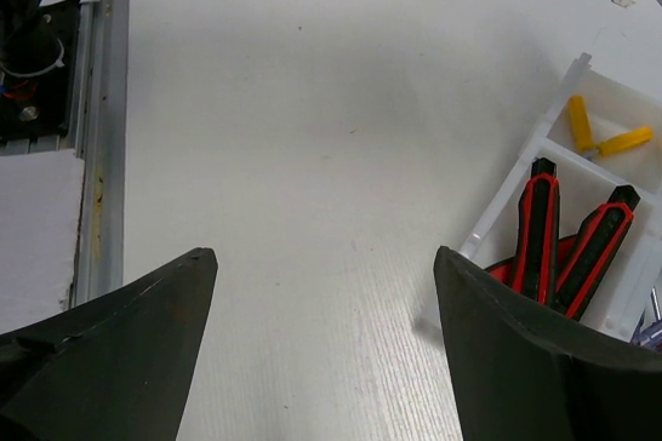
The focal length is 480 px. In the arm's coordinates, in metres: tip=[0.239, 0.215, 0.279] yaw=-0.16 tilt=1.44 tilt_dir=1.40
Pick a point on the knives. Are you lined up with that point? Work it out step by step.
Knives: pixel (564, 238)
Spot straight below the gripper: (315, 405)
Offset right in the picture ≈ 0.219 m
Offset up in the picture ≈ 0.139 m
Picture right, in the arm's axes = (cos(yaw), sin(yaw)) = (cos(-0.16), sin(-0.16)) = (0.987, -0.159)
Picture up, in the arm's axes = (-sin(yaw), cos(yaw)) = (0.159, 0.987)
Move = offset right · picture right + offset up · picture up = 0.219 · (0.987, -0.159) + 0.139 · (0.159, 0.987) = (0.238, 0.102) m
Goal = tip + move = (0.239, 0.215) + (0.238, 0.102) = (0.477, 0.317) m
Distance to move = √(0.238² + 0.102²) = 0.259 m
Lined up (within 0.02 m)? 0.259 ≥ 0.02, so no
